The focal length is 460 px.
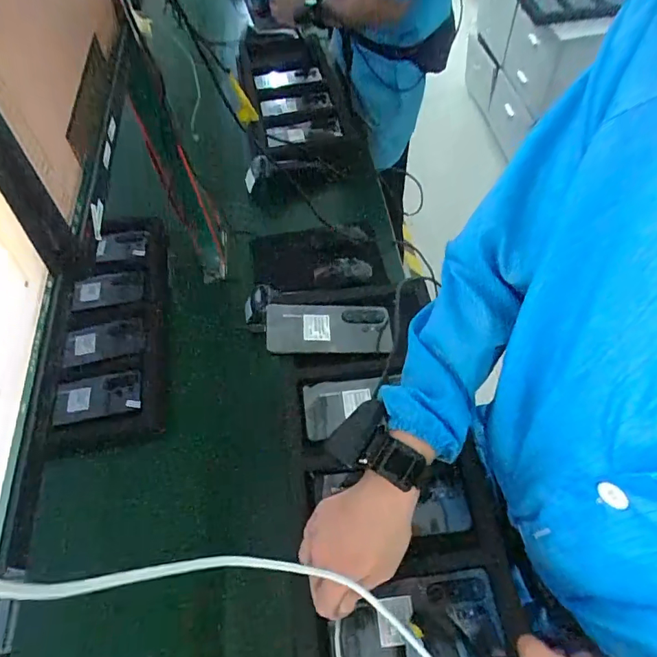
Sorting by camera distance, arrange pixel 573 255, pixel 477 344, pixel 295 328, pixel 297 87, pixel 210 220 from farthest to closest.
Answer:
1. pixel 297 87
2. pixel 210 220
3. pixel 295 328
4. pixel 477 344
5. pixel 573 255

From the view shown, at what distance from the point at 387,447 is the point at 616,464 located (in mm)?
185

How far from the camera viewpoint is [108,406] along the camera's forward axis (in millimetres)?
795

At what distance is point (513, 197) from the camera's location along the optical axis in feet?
1.139

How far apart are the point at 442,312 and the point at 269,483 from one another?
28.1 cm

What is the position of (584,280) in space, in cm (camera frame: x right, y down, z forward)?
(17.1, -3.2, 31.0)

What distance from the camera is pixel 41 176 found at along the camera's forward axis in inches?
12.89

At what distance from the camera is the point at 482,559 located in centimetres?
48.7

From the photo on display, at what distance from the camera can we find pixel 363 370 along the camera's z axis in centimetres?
61.2

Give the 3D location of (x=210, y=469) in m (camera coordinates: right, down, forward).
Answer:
(-0.137, 0.164, 0.541)

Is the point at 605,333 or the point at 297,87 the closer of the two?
the point at 605,333

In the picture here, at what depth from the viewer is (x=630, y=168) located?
0.868ft

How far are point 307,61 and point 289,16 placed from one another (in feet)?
0.302

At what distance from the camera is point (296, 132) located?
1.043m

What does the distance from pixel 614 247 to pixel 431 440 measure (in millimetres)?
216

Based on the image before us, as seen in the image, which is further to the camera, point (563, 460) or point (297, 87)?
point (297, 87)

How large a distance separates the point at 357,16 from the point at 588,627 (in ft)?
2.828

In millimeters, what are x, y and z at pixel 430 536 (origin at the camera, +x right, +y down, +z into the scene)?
(111, 225, 504)

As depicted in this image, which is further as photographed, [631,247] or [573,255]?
[573,255]

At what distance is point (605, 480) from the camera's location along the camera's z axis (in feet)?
1.035

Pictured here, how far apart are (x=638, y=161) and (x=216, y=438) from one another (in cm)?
49.0

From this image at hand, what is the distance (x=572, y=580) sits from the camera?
37.8cm

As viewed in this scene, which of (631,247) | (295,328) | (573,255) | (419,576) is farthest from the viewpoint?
(295,328)
